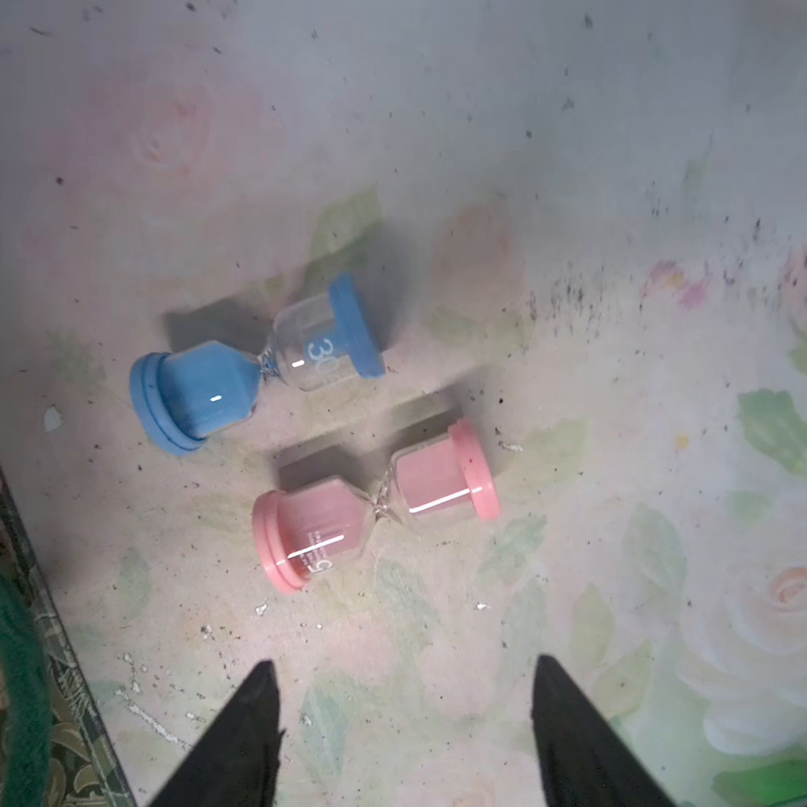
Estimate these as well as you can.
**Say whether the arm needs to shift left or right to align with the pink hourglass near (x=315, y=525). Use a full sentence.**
In this image, the pink hourglass near (x=315, y=525) sits on the gripper's left.

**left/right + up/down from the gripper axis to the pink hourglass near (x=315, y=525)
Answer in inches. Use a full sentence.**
The in-plane displacement from the gripper axis to the pink hourglass near (x=315, y=525) amounts to 1.4in to the left and 1.7in down.

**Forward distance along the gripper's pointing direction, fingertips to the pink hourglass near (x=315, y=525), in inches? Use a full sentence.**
The forward distance from the fingertips along the gripper's axis to the pink hourglass near (x=315, y=525) is 3.8in.

